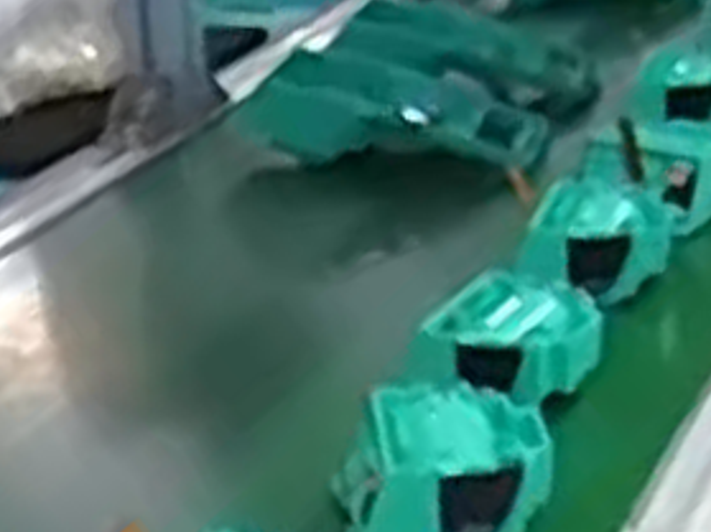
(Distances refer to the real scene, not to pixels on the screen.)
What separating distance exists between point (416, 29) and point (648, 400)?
0.49m

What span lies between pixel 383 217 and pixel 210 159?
0.611ft

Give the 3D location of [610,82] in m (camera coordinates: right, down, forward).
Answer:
(0.174, -0.126, 1.321)

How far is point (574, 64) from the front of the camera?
132.4 cm

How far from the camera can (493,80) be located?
1.30 m

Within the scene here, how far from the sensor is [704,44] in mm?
1276

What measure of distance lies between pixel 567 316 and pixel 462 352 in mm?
52

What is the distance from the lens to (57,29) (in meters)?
1.32

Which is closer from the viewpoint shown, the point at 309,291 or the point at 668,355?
the point at 668,355

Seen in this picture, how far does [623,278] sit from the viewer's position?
0.94 meters

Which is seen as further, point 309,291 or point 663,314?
point 309,291

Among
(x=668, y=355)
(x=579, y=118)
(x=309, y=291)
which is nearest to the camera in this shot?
(x=668, y=355)

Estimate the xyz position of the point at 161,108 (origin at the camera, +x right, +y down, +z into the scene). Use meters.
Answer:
(-0.125, -0.102, 1.238)

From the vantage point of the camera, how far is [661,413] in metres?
0.89

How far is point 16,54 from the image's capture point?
1.32 metres

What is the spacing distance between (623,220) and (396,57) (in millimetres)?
344

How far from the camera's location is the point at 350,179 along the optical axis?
46.65 inches

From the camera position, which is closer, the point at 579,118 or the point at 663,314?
the point at 663,314

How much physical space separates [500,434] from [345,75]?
1.765ft

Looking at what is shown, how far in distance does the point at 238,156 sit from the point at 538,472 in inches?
21.23

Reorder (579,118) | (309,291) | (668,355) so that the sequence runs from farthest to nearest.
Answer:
1. (579,118)
2. (309,291)
3. (668,355)

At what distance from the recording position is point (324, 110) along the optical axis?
1206mm

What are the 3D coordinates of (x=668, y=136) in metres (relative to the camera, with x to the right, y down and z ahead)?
(0.172, -0.071, 1.061)
